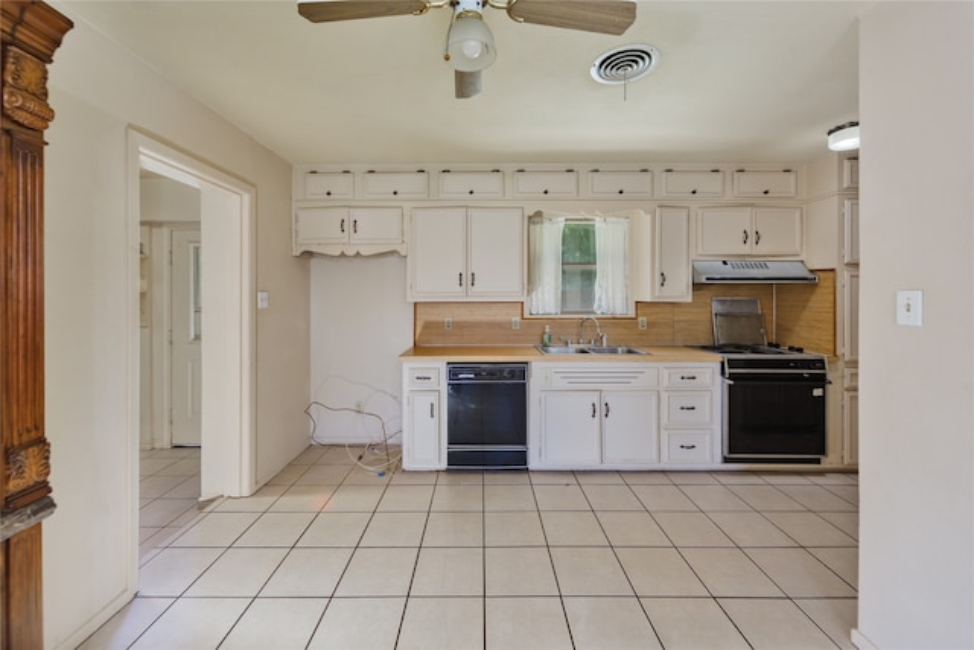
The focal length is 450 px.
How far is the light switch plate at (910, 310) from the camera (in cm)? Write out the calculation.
Endpoints: (909, 290), (909, 326)
Physical size ≈ 11.9 cm
Size in pixels = 326 - 290 = 36 px
Depth = focal length · physical size / size in pixels = 450 · 11.9 / 36 = 148.8 cm
